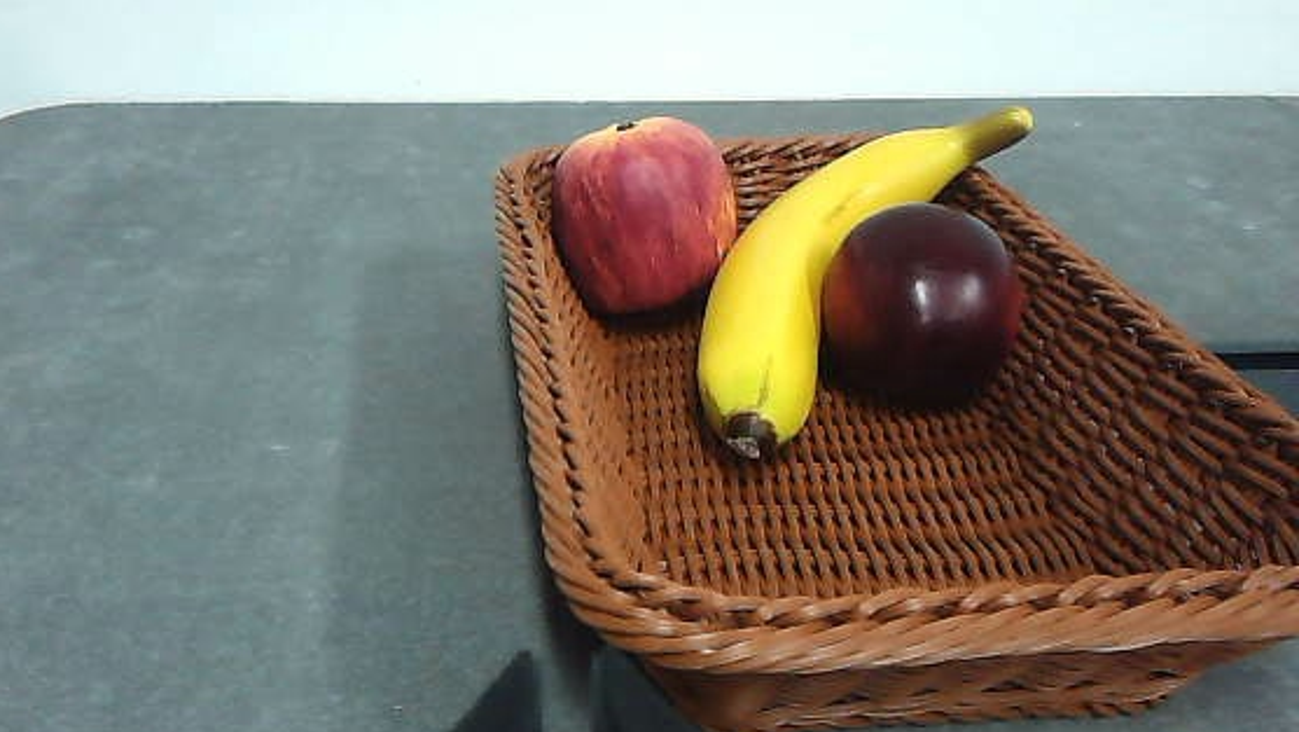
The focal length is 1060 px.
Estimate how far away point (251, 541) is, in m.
0.321
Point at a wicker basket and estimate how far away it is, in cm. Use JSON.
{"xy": [1061, 543], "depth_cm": 31.5}
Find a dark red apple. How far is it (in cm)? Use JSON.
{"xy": [641, 190], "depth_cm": 38.3}
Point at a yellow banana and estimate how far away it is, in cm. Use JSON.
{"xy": [762, 321], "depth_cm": 34.6}
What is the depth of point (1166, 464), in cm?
29.7
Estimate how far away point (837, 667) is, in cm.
21.2
